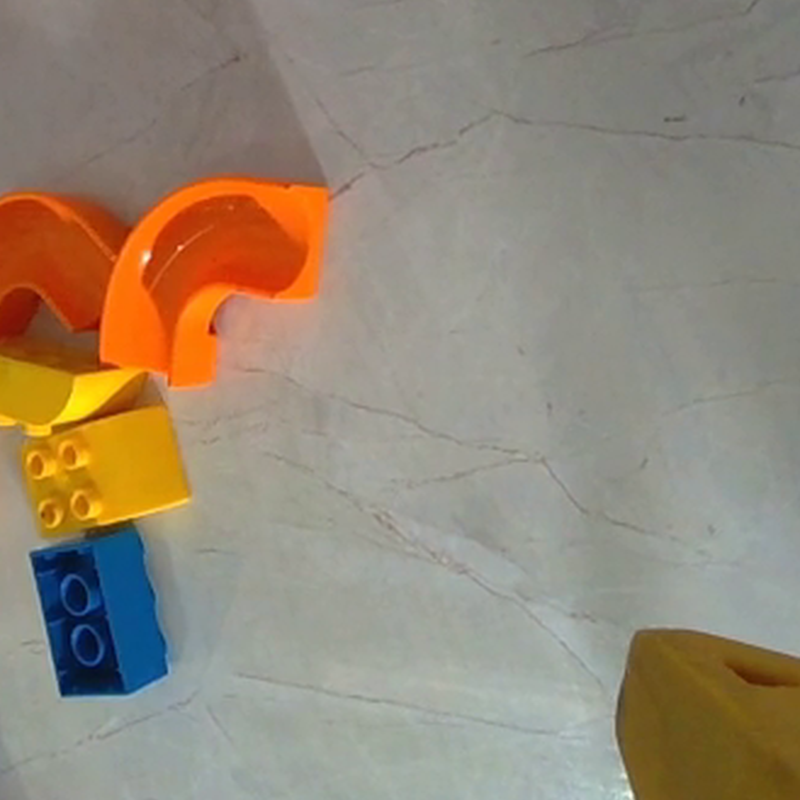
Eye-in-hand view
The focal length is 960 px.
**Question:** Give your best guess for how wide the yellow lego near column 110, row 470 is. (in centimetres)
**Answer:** Approx. 3.1 centimetres

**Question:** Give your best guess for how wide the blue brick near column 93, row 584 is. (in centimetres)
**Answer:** Approx. 3.7 centimetres

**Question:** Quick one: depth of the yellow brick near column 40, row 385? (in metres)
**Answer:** Approx. 0.291 metres

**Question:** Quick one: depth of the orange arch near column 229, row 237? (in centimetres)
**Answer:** Approx. 27.3 centimetres

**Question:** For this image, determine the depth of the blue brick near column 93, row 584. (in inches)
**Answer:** Approx. 11.7 inches

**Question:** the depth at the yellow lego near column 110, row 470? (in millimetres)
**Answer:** Approx. 296 millimetres

